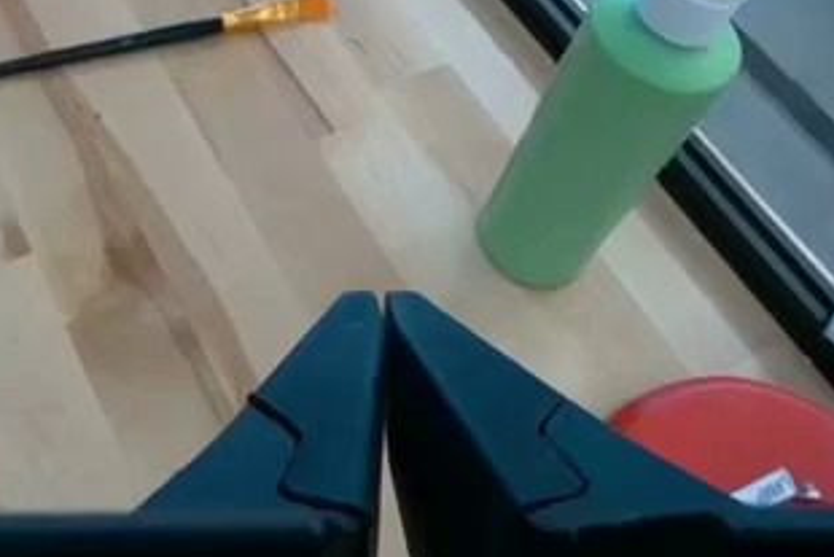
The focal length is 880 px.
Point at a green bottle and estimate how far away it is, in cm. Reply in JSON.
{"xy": [652, 55], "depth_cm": 26.7}
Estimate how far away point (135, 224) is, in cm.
37.0
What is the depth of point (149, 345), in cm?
34.1
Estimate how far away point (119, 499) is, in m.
0.308
